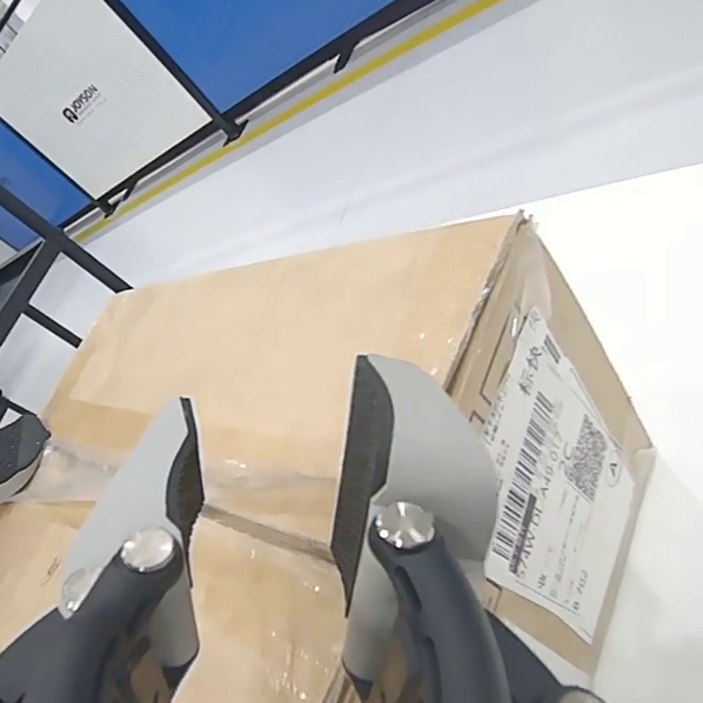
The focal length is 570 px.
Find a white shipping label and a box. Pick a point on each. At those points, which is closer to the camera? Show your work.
White shipping label: pixel (567, 482), depth ≈ 20.7 cm
Box: pixel (263, 345), depth ≈ 23.9 cm
Compare the depths: 20.7 < 23.9
Closer to the camera: white shipping label
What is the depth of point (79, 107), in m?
2.682
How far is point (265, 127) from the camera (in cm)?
245.6
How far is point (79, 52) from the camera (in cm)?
242.4
